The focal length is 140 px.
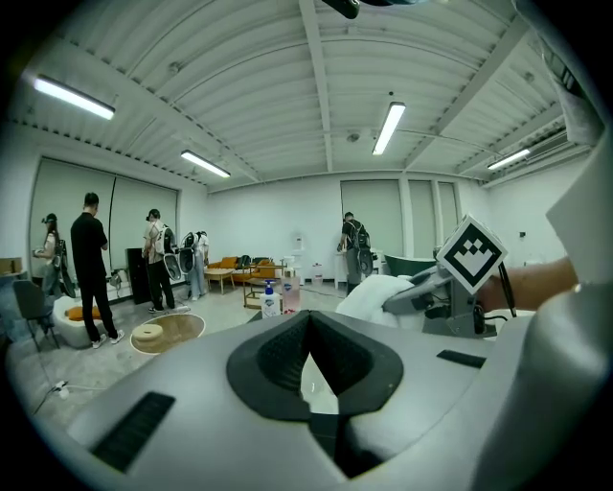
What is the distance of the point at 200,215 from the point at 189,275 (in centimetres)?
226.6

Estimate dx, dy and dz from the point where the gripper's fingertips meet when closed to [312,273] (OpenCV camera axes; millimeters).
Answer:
(120, 702, 3308)

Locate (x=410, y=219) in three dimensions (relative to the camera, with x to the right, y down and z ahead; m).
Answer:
(2.532, -0.568, 3.114)

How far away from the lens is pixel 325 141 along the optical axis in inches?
84.68

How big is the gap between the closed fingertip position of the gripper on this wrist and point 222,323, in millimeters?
2162

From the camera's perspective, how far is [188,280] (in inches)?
127.94

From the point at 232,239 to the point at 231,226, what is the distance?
36.5cm

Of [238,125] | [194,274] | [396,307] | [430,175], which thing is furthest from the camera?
[430,175]

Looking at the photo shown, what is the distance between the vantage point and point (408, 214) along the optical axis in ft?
10.232

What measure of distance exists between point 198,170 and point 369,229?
450.0cm

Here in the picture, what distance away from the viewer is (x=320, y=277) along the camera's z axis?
3.327 metres

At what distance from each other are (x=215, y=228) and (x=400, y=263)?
5030mm

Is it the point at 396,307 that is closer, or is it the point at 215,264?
the point at 396,307

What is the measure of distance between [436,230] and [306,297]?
144.98 inches

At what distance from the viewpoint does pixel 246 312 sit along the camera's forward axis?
6.617 ft

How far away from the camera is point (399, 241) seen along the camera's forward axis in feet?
10.741

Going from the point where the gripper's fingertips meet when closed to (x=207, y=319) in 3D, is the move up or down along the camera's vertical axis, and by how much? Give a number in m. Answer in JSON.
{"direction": "down", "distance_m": 1.055}

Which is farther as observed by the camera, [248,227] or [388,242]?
[248,227]

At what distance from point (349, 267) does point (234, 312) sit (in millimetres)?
2162

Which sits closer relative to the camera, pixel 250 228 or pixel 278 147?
pixel 278 147

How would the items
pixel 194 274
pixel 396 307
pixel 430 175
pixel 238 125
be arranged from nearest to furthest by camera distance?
1. pixel 396 307
2. pixel 238 125
3. pixel 194 274
4. pixel 430 175

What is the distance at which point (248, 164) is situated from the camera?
118.72 inches

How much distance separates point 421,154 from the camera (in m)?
2.213

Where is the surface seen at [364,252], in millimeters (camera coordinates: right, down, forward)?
(1047, 192, 2558)

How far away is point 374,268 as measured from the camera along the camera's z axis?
2.934 metres

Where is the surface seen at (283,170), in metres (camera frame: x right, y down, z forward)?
(-0.622, -1.842, 3.462)

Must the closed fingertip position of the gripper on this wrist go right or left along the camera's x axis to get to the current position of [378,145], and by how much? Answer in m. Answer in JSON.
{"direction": "right", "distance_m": 1.148}
